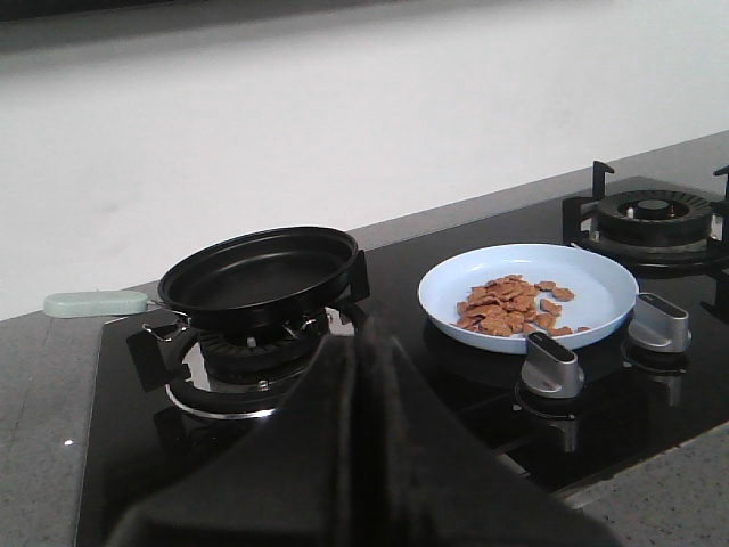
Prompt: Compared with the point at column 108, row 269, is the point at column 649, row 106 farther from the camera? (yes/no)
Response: Yes

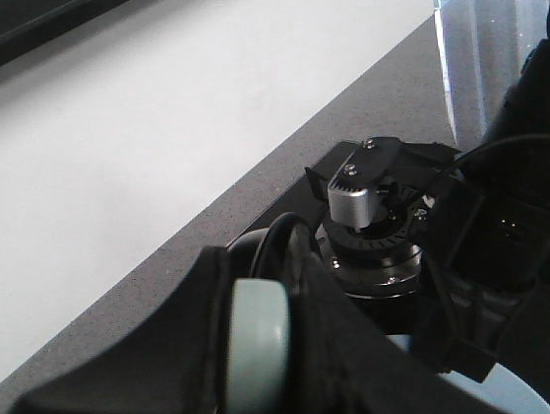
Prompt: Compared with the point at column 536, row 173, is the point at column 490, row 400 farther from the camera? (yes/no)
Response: Yes

